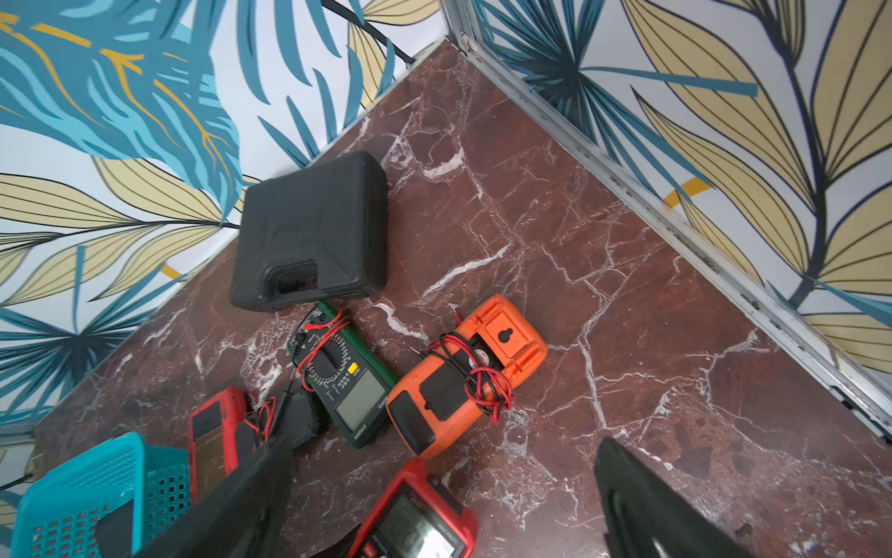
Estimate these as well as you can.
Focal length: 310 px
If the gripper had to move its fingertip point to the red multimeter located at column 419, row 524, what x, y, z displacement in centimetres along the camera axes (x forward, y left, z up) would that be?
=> [16.1, 1.6, -14.0]
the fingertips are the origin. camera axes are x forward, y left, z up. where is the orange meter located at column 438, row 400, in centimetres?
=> [22.5, 0.1, -6.9]
